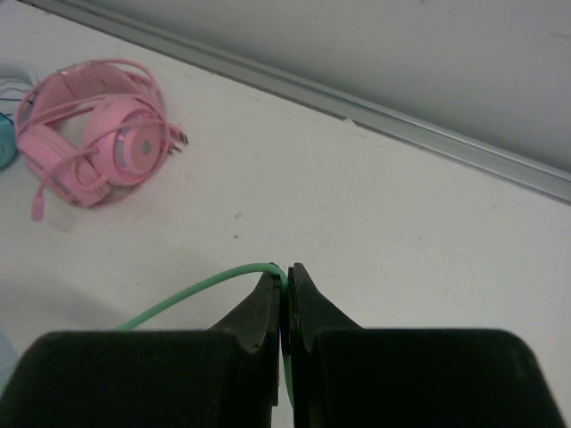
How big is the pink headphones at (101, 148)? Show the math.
Real size ≈ 19.5 cm
Edges: (80, 64), (115, 201)
Size in the image = sqrt((115 - 80)^2 + (201 - 64)^2) = 141 px
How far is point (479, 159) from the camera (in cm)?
46.4
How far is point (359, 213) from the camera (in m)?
0.431
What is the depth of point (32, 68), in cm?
50.4
